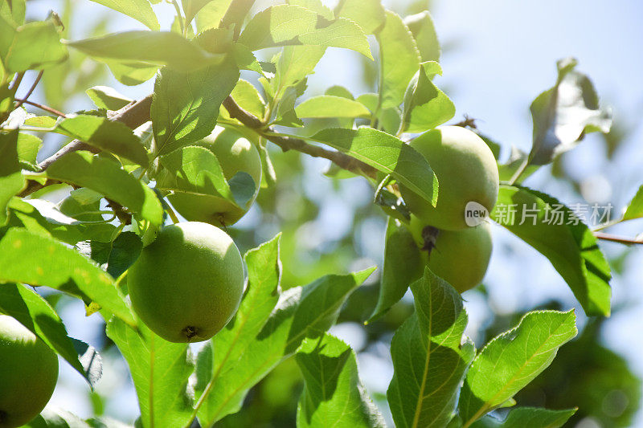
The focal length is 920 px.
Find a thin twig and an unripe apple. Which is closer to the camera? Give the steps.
Thin twig: at (297, 141), depth ≈ 50.0 cm
Unripe apple: at (186, 281), depth ≈ 41.9 cm
Depths: 41.9 < 50.0
Answer: unripe apple
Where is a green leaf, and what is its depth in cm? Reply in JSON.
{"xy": [280, 339], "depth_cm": 51.3}
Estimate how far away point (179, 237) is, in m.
0.424
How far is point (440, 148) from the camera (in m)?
0.480
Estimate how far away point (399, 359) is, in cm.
47.9
